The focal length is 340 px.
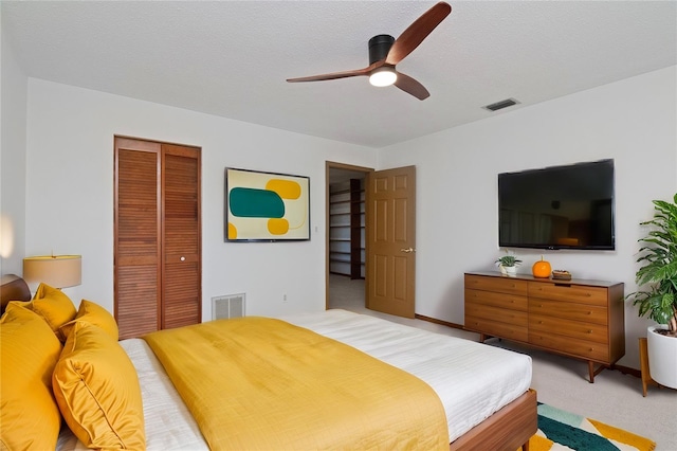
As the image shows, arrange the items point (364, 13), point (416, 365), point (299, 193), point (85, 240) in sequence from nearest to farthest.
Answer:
point (416, 365) < point (364, 13) < point (85, 240) < point (299, 193)

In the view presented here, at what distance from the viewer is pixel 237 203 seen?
4117mm

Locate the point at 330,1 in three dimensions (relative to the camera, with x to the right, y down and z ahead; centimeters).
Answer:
(-5, -130, 199)

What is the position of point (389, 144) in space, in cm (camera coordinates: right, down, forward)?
(79, -125, 531)

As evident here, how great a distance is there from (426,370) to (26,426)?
1.44 metres

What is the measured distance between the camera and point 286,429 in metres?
1.13

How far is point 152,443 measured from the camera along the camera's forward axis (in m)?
1.09

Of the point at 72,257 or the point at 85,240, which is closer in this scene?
the point at 72,257

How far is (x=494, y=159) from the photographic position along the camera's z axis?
4.05 m

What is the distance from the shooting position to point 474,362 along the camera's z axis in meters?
1.72

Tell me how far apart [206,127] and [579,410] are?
4317 mm

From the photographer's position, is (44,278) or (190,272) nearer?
(44,278)

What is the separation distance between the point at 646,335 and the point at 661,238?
81 centimetres

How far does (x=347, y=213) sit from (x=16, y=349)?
8109mm

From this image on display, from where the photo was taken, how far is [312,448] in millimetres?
1099

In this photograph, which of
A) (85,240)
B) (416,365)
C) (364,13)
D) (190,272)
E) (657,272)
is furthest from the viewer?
(190,272)

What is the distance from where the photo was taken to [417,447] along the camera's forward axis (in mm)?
1287

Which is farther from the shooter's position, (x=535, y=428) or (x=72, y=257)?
(x=72, y=257)

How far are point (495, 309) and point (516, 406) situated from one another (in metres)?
1.96

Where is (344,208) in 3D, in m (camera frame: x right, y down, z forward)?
(0.16, -0.47, 9.17)

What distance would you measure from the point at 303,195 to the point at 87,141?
2.42m

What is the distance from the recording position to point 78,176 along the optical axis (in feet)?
10.6

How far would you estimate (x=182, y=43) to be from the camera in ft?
8.01
